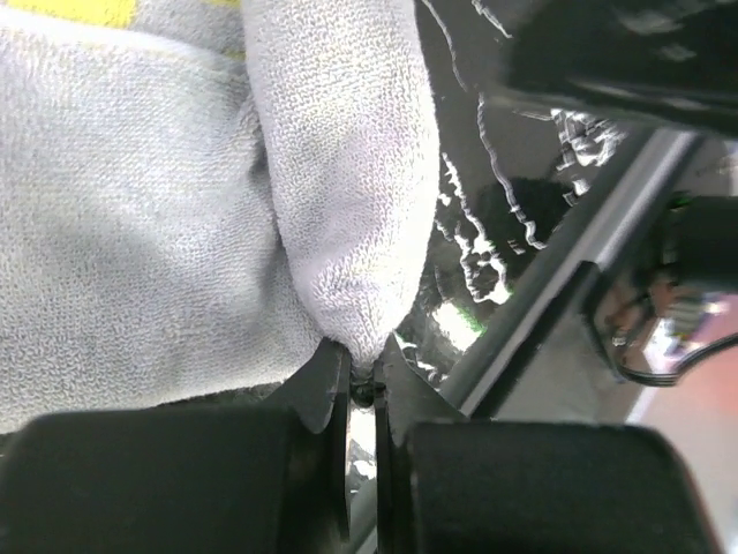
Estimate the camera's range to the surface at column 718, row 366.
~40.2cm.

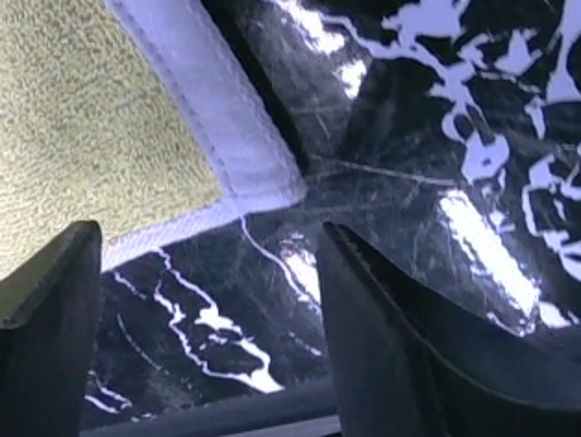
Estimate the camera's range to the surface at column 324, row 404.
~22.4cm.

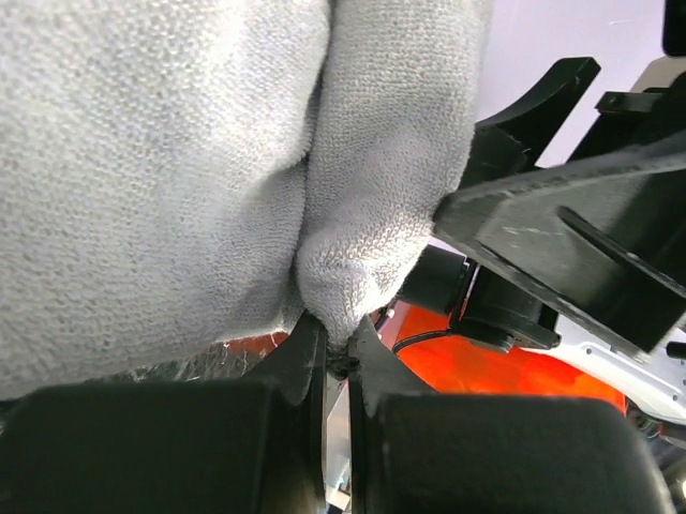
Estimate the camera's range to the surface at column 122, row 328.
~8.5cm.

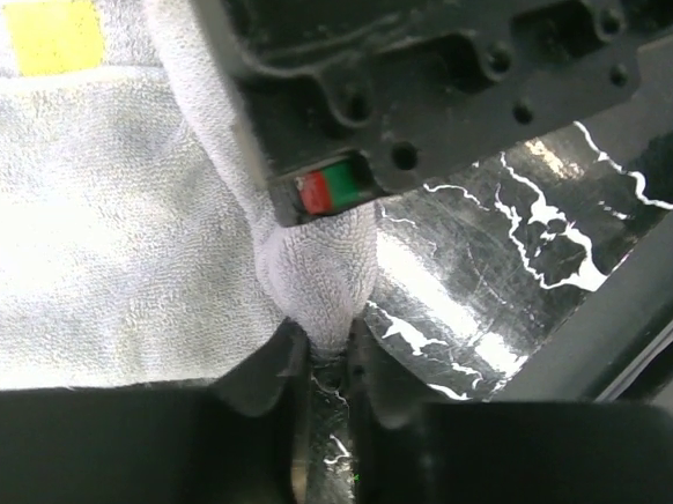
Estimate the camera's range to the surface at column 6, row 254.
~15.1cm.

